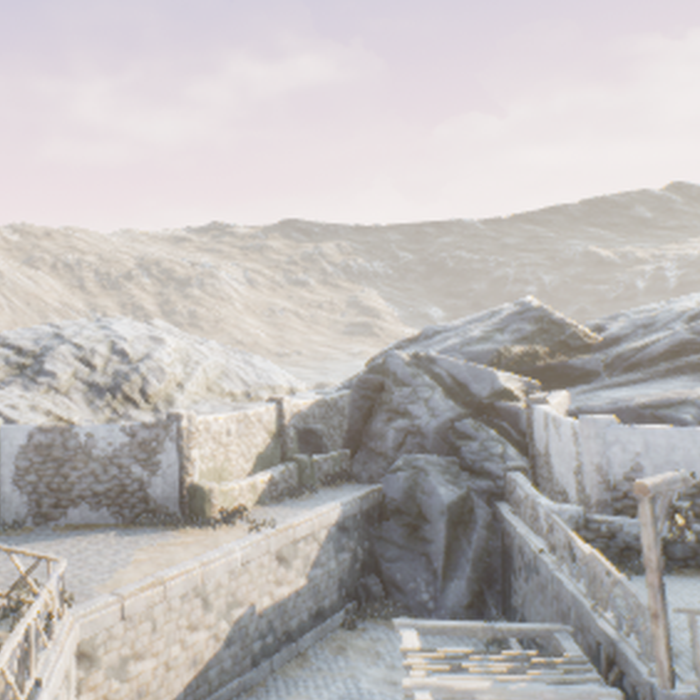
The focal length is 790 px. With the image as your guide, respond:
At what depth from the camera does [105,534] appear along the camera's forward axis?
22749 mm

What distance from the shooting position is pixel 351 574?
2715 cm

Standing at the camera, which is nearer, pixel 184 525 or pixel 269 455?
pixel 184 525

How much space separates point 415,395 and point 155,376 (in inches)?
416

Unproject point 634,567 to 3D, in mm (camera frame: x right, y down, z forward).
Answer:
(5891, 4577, 20114)

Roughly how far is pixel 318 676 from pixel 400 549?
6.41m

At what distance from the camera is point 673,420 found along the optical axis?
93.9 feet

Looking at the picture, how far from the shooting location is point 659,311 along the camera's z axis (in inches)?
1537

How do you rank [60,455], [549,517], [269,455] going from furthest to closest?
[269,455] > [60,455] > [549,517]

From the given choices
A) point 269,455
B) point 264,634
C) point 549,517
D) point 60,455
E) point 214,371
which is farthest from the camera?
point 214,371

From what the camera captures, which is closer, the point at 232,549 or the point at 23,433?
the point at 232,549

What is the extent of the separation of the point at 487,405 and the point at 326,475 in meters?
6.36

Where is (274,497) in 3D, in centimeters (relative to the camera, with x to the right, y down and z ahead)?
(-275, 482, 2747)

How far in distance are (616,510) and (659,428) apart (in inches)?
85.5

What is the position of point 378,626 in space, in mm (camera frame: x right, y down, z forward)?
(513, 8133, 26030)

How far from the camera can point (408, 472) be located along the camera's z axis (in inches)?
1125

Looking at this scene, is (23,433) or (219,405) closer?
(23,433)

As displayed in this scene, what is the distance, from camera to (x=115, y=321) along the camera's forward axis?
128ft

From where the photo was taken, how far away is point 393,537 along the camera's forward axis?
92.1 feet

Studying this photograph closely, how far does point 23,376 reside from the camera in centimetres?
3079

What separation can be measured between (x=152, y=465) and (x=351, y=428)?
10.7 m

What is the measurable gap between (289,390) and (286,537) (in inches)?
604

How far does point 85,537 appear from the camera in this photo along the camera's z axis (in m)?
22.4
